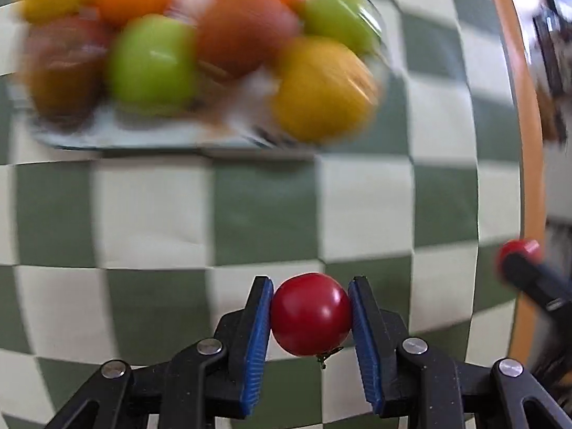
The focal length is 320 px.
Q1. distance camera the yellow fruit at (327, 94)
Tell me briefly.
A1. 16.8 cm.

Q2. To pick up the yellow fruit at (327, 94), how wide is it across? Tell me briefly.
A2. 5.8 cm

